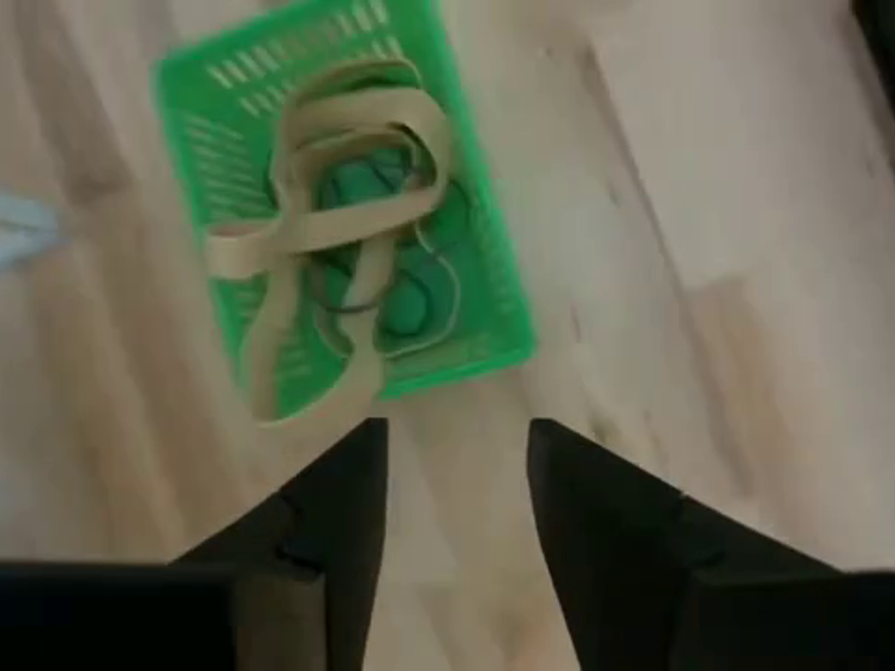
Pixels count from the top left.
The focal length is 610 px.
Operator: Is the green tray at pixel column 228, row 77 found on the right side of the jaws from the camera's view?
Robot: no
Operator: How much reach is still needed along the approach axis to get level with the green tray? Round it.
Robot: 17 centimetres
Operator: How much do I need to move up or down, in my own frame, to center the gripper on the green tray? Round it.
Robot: 7 centimetres up
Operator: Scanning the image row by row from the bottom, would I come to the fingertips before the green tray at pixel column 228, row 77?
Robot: yes
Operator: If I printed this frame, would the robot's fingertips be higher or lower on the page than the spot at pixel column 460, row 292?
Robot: lower
